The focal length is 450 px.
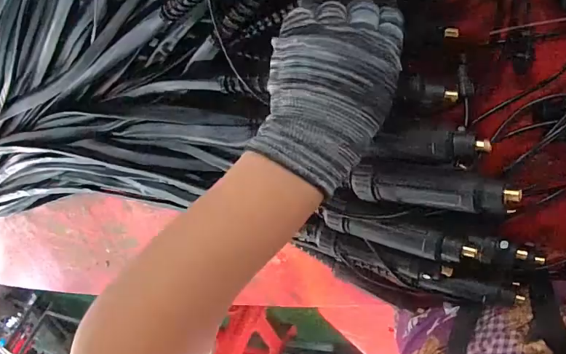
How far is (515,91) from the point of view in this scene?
0.312 meters

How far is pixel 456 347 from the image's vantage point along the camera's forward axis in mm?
369

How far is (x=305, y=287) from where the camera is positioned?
0.593 meters

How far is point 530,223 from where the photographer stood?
0.397m
